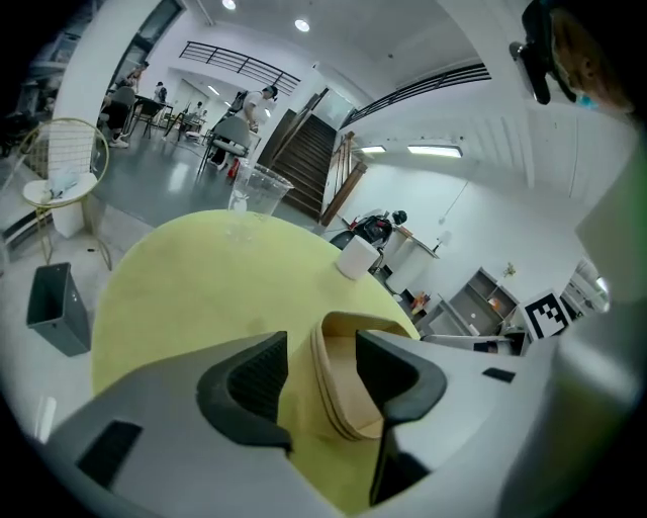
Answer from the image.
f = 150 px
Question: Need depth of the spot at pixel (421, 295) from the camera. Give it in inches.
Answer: The spot at pixel (421, 295) sits about 73.1 in away.

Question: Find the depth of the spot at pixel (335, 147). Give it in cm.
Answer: About 423.7 cm.

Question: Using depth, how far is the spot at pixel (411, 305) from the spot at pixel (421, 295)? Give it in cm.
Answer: I'd say 18.6 cm.

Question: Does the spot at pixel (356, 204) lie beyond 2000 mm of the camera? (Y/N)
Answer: Y.

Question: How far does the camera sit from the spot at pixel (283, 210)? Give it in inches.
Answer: 82.9 in from the camera.

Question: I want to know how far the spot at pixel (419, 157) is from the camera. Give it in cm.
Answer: 276.4 cm, roughly.

